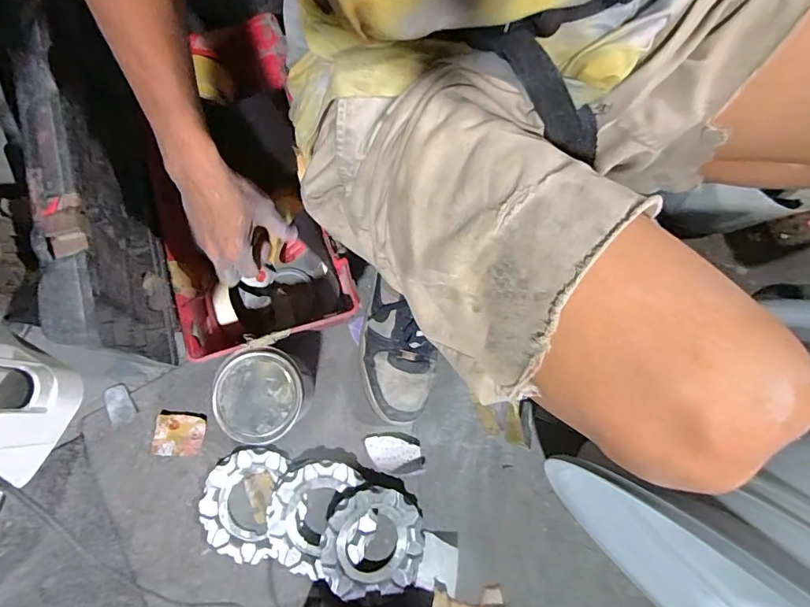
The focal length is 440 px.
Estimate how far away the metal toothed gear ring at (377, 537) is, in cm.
57.0
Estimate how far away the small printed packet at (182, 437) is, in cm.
61.2
